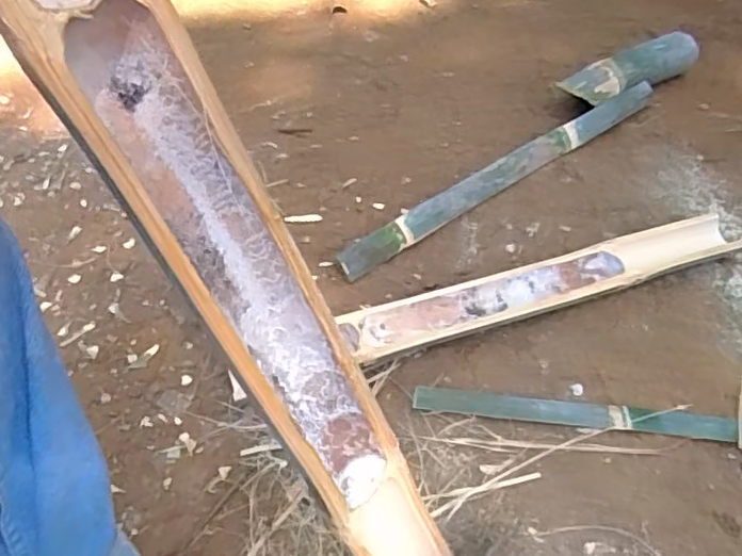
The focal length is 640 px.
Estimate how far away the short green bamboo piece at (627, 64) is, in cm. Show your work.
Edge pixels: (566, 92), (698, 44)
Actual span: about 25.0 cm
Apparent span = sqrt((698 - 566)^2 + (92 - 44)^2) = 140 px
Depth = focal length * actual span / apparent span = 640 * 25.0 / 140 = 114.3 cm
